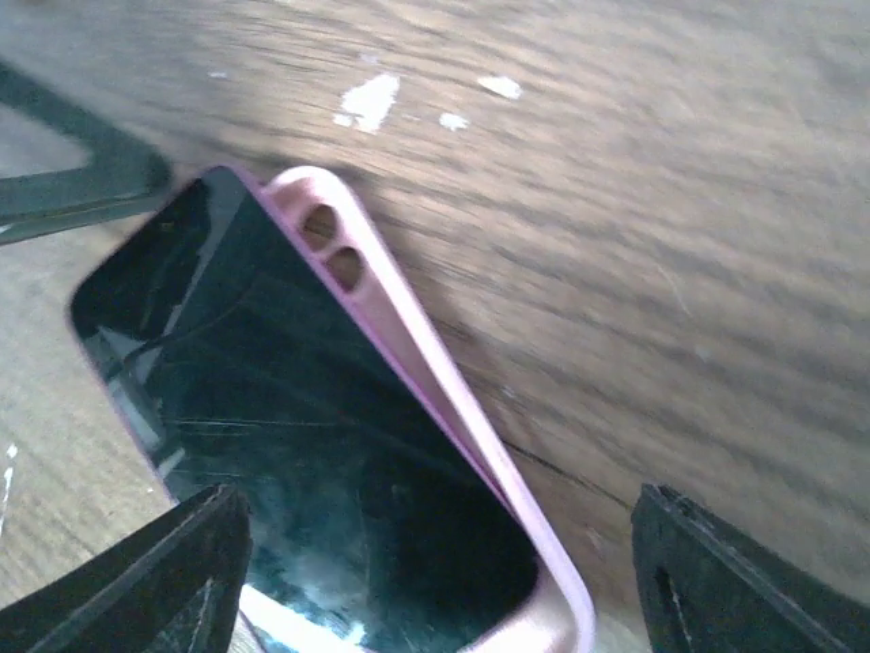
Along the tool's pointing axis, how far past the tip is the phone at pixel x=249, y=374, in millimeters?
51 mm
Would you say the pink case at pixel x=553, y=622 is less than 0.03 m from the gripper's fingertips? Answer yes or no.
no
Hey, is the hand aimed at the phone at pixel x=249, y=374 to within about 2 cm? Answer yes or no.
no
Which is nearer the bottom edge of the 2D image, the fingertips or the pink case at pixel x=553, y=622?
the pink case at pixel x=553, y=622
